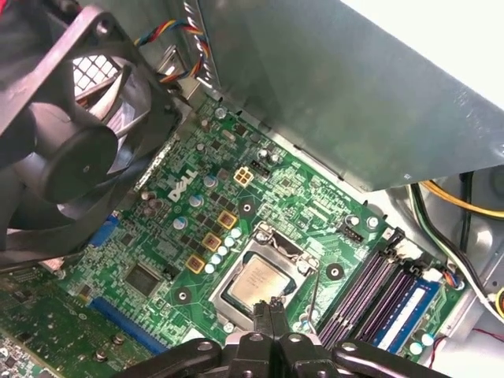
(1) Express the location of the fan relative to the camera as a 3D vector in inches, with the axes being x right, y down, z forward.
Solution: [-2.6, -0.5, 4.5]
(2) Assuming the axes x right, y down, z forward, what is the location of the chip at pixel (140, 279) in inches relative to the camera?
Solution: [-3.0, 2.4, 8.5]
